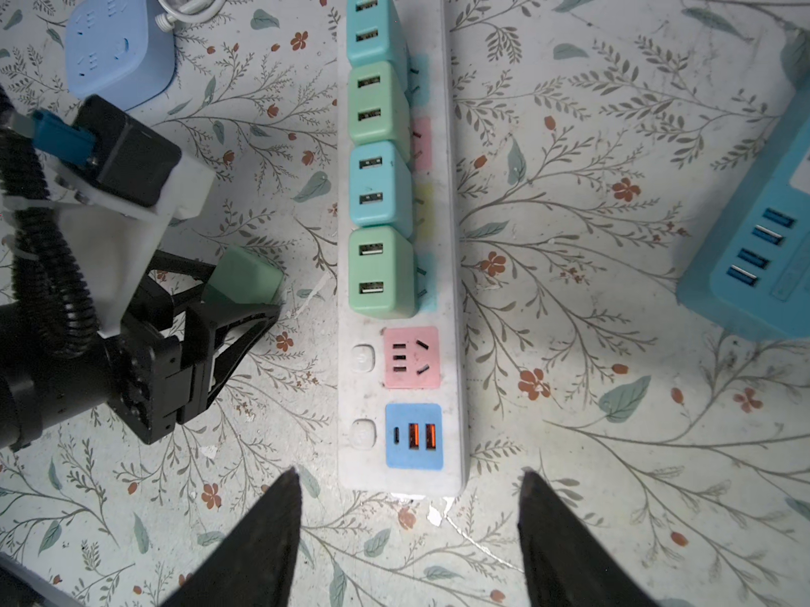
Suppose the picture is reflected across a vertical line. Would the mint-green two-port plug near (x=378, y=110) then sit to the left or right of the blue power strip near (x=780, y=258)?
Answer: right
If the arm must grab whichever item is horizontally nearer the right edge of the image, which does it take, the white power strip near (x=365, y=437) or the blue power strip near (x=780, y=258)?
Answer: the blue power strip
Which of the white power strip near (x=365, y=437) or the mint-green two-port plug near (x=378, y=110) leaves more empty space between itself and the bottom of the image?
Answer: the mint-green two-port plug
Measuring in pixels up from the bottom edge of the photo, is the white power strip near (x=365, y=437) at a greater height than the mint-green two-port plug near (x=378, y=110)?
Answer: no
